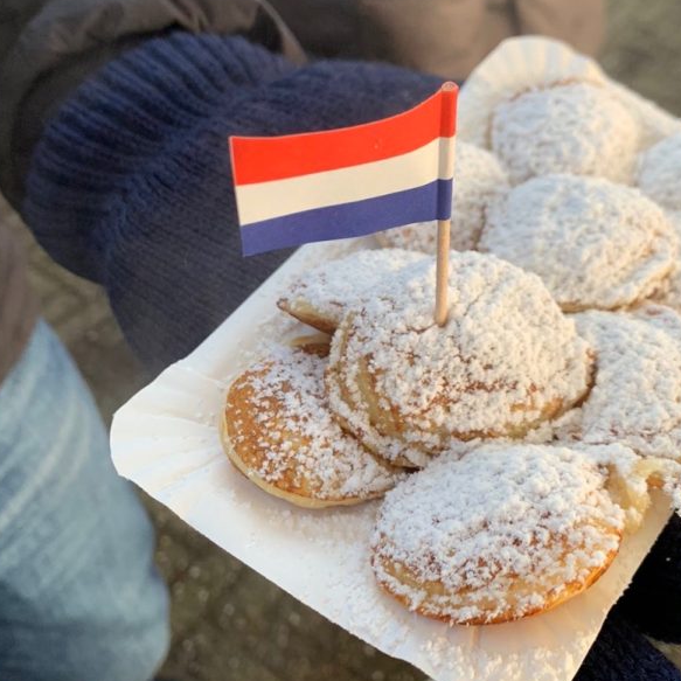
Operator: is the navy knitted glove located at (179, 173) over 0.059 m wide
Robot: Yep.
Operator: Which is farther away in this picture, the flag toothpick located at (445, 203) or the navy knitted glove located at (179, 173)? Use a full sentence.
Robot: Between the navy knitted glove located at (179, 173) and the flag toothpick located at (445, 203), the one that lies farther from the camera is the navy knitted glove.
Operator: What length does the knitted glove cuff located at (130, 130) have? No need to be exact. Use a full sentence.
Robot: Measured end to end, the knitted glove cuff located at (130, 130) is approximately 0.07 m.
Operator: Straight-line distance, the flag toothpick located at (445, 203) to the mini pancake located at (516, 527)? No need to be exact. Use a full sentence.
Robot: The estimated distance from the mini pancake located at (516, 527) to the flag toothpick located at (445, 203) is 0.07 m.
